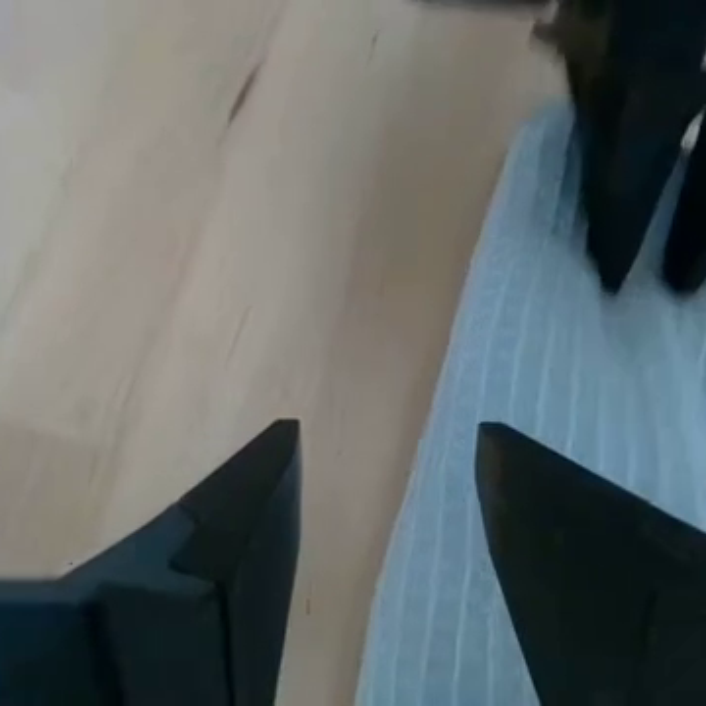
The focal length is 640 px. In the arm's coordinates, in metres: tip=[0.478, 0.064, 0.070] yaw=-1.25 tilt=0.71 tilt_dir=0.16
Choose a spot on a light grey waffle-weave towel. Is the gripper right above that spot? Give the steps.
Light grey waffle-weave towel: at (587, 365)
Going straight down, the gripper lands at: (321, 506)
Offset right in the image ≈ 0.083 m
Offset up in the image ≈ 0.043 m
Image right, in the arm's axes = (cos(yaw), sin(yaw)) = (cos(-1.25), sin(-1.25)) = (0.315, -0.949)
Image up, in the arm's axes = (-sin(yaw), cos(yaw)) = (0.949, 0.315)
Move = offset right * image right + offset up * image up = 0.083 * (0.315, -0.949) + 0.043 * (0.949, 0.315) = (0.067, -0.065) m
Target = tip + move = (0.478, 0.064) + (0.067, -0.065) = (0.545, -0.001) m
Distance to move = sqrt(0.067^2 + (-0.065)^2) = 0.093 m
Lined up (within 0.02 m)? 0.093 >= 0.02, so no
